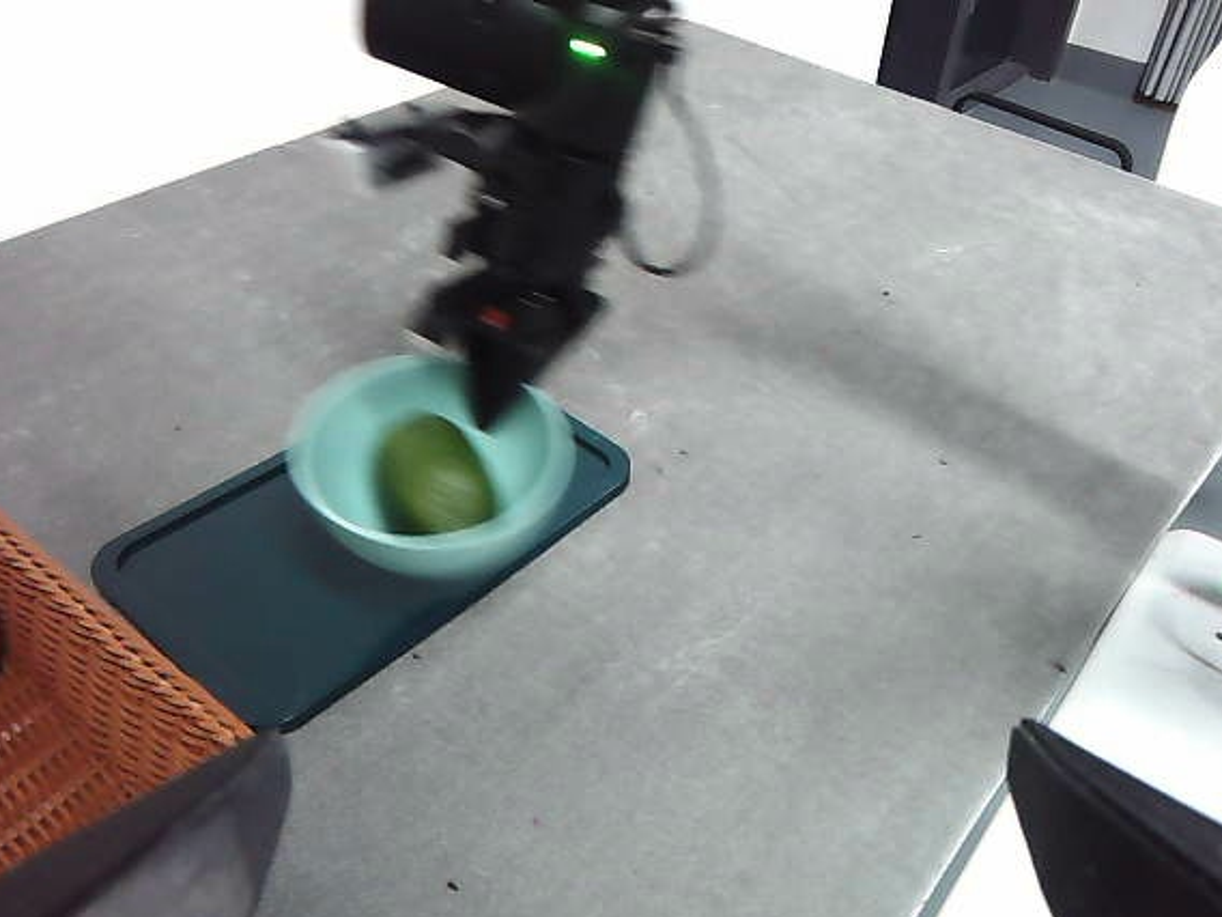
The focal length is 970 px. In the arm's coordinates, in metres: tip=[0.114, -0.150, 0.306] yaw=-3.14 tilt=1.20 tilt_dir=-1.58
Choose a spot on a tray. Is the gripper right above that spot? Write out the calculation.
Tray: at (274, 605)
Spot straight below the gripper: below the picture
Offset right in the picture ≈ -0.192 m
Offset up in the picture ≈ 0.277 m
Picture right, in the arm's axes = (cos(yaw), sin(yaw)) = (cos(-3.14), sin(-3.14)) = (-1.000, -0.002)
Picture up, in the arm's axes = (-sin(yaw), cos(yaw)) = (0.002, -1.000)
Move = offset right × picture right + offset up × picture up = -0.192 × (-1.000, -0.002) + 0.277 × (0.002, -1.000) = (0.193, -0.277) m
Target = tip + move = (0.114, -0.150) + (0.193, -0.277) = (0.307, -0.427) m
Length of the move = √(0.193² + (-0.277)²) = 0.338 m
Lined up (within 0.02 m)? 0.338 ≥ 0.02, so no
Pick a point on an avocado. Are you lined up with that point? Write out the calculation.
Avocado: at (437, 476)
Spot straight below the gripper: below the picture
Offset right in the picture ≈ -0.110 m
Offset up in the picture ≈ 0.330 m
Picture right, in the arm's axes = (cos(yaw), sin(yaw)) = (cos(-3.14), sin(-3.14)) = (-1.000, -0.002)
Picture up, in the arm's axes = (-sin(yaw), cos(yaw)) = (0.002, -1.000)
Move = offset right × picture right + offset up × picture up = -0.110 × (-1.000, -0.002) + 0.330 × (0.002, -1.000) = (0.111, -0.330) m
Target = tip + move = (0.114, -0.150) + (0.111, -0.330) = (0.225, -0.480) m
Length of the move = √(0.111² + (-0.330)²) = 0.348 m
Lined up (within 0.02 m)? 0.348 ≥ 0.02, so no
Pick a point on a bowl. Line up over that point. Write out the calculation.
Bowl: at (513, 502)
Spot straight below the gripper: below the picture
Offset right in the picture ≈ -0.072 m
Offset up in the picture ≈ 0.332 m
Picture right, in the arm's axes = (cos(yaw), sin(yaw)) = (cos(-3.14), sin(-3.14)) = (-1.000, -0.002)
Picture up, in the arm's axes = (-sin(yaw), cos(yaw)) = (0.002, -1.000)
Move = offset right × picture right + offset up × picture up = -0.072 × (-1.000, -0.002) + 0.332 × (0.002, -1.000) = (0.073, -0.332) m
Target = tip + move = (0.114, -0.150) + (0.073, -0.332) = (0.187, -0.482) m
Length of the move = √(0.073² + (-0.332)²) = 0.340 m
Lined up before the move (within 0.02 m)? 0.340 ≥ 0.02, so no
